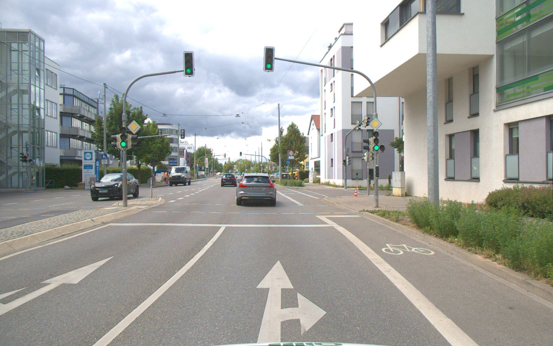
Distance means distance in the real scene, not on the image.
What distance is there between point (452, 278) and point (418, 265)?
1.00 metres

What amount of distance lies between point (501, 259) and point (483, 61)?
15.9 metres

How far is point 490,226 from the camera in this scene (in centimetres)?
836

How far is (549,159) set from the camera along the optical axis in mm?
16922

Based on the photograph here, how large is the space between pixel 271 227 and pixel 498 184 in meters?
11.8

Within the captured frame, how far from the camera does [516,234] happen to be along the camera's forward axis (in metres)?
7.67

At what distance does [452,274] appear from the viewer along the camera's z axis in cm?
726

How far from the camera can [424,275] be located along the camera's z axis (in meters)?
7.13

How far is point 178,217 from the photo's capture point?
639 inches

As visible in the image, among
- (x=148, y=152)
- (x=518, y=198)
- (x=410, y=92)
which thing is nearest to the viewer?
(x=518, y=198)

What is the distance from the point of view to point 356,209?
65.1 ft

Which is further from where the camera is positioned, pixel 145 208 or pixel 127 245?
pixel 145 208

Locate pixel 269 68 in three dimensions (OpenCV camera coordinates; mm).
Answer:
(-477, -4127, 19736)

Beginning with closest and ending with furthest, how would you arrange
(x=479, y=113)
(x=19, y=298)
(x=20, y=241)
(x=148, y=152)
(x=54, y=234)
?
(x=19, y=298) < (x=20, y=241) < (x=54, y=234) < (x=479, y=113) < (x=148, y=152)

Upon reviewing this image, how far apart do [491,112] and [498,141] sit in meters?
1.37

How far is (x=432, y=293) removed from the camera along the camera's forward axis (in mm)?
6149

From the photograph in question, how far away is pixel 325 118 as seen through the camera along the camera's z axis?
60.3m

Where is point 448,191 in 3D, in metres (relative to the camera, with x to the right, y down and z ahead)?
(8.94, 1.10, 24.82)

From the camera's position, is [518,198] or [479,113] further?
[479,113]

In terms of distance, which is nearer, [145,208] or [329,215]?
[329,215]

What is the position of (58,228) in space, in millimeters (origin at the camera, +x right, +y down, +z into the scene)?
(-5516, 1370, 11516)

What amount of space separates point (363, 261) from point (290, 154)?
44441 mm

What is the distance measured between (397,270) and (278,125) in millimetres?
60798
